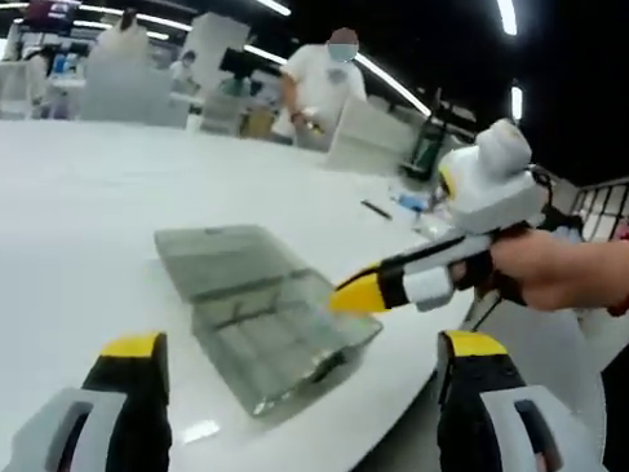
Need depth of the box located at column 262, row 317 from the camera.
=> About 29.5 cm.
Of the spot at pixel column 299, row 320 and the spot at pixel column 483, row 184, which one is farther from the camera?
=> The spot at pixel column 299, row 320.
Estimate, in the real 3D scene, the distance from the box located at column 262, row 317 to the spot at pixel column 388, row 349.
=> About 15.9 cm.
Is the spot at pixel column 177, row 423 or the spot at pixel column 388, row 349 the nearer one?
=> The spot at pixel column 177, row 423.
Is the spot at pixel column 141, row 224 nearer to the point the photo was taken from than the spot at pixel column 532, row 193? True or false?
=> False.
